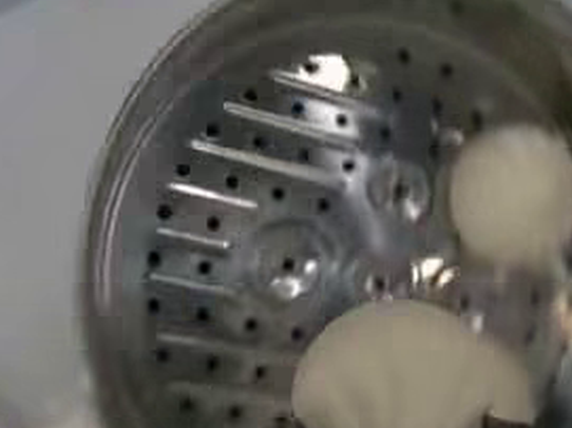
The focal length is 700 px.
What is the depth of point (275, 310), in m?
0.360
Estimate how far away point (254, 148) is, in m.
0.357
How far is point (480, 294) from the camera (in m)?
0.390
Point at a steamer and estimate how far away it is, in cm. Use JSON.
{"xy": [252, 195], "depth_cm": 35.7}
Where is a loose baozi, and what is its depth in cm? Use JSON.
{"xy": [516, 190], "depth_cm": 35.7}
